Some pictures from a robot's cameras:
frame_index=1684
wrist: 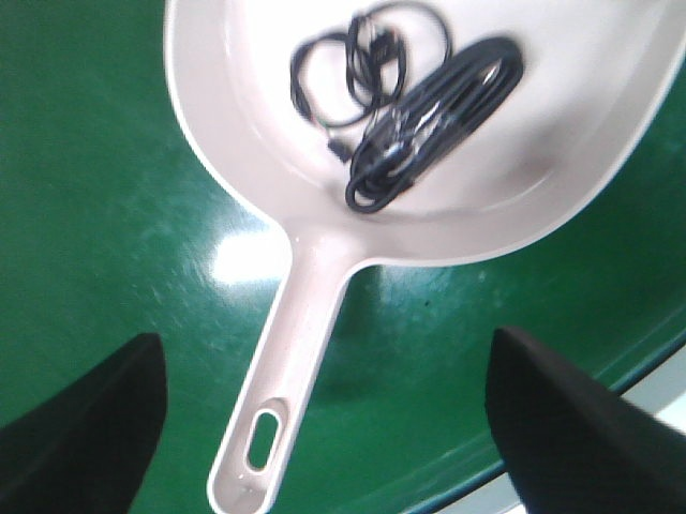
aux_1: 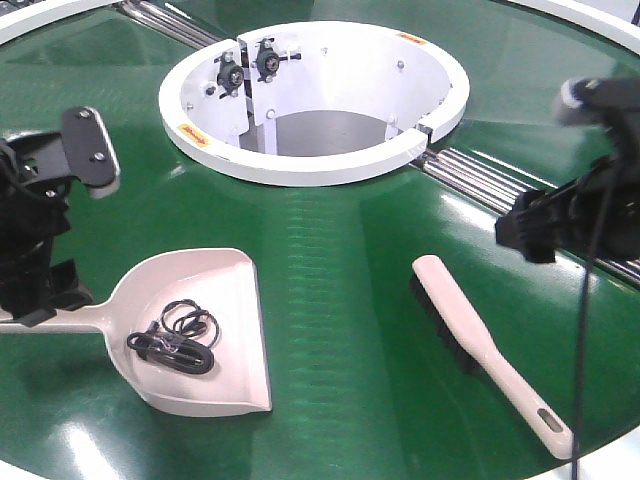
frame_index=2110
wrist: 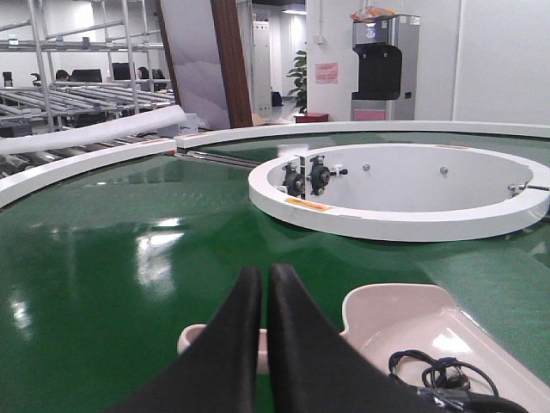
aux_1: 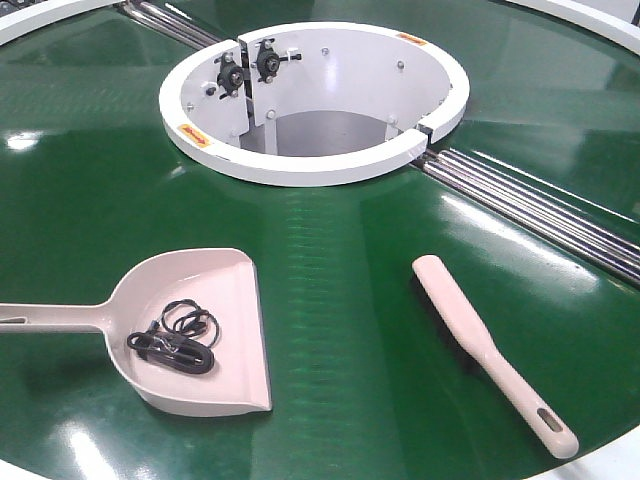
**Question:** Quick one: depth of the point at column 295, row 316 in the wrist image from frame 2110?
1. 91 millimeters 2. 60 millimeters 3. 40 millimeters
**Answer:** 1

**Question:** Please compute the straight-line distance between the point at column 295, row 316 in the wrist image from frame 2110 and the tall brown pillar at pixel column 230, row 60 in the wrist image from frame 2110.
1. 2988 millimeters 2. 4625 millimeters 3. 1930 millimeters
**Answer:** 3

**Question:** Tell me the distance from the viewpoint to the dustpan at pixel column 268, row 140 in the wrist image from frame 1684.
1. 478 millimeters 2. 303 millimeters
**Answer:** 2

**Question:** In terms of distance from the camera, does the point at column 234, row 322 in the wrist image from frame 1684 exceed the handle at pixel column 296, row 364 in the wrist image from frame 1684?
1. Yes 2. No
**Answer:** 1

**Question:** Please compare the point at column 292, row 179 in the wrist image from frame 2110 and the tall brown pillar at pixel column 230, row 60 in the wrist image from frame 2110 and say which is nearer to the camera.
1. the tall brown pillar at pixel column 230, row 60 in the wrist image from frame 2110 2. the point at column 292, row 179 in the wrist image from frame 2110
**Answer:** 2

